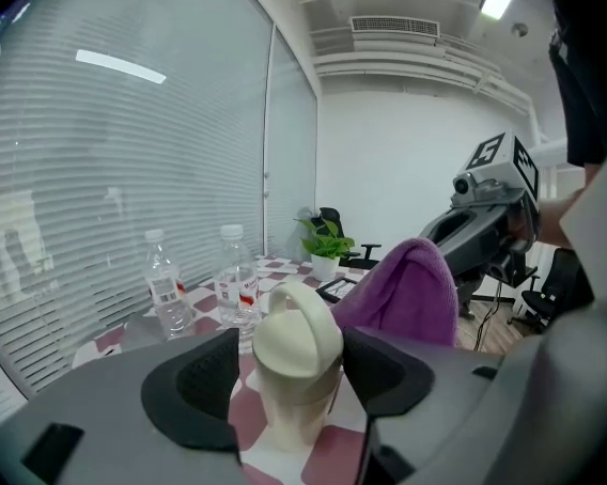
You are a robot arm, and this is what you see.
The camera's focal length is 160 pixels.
Q1. closest to cam between the spot at [226, 123] and the bunched cloth at pixel [404, 294]?
A1. Closer: the bunched cloth at pixel [404, 294]

Q2. What is the depth separation between the cream drink container at pixel [296, 347] and the spot at [296, 133], the farther of the two?
A2. The spot at [296, 133] sits 1143 mm further back.

Q3. how about the spot at [323, 131], is it farther than 1000 mm from the camera
True or false?
A3. True.

Q4. In the actual world, the bunched cloth at pixel [404, 294] is how far from the cream drink container at pixel [296, 347]?
A4. About 91 mm.

Q5. Is the spot at [368, 341] more remote from the camera than the spot at [232, 140]? True or false?
A5. False.

Q6. Taking depth into account, what's the distance between the spot at [296, 133] and the spot at [226, 123]?
A6. Best guess: 836 mm.

Q7. Given the spot at [304, 182] and the spot at [331, 361], return the one closer to the camera.
A7. Closer: the spot at [331, 361]

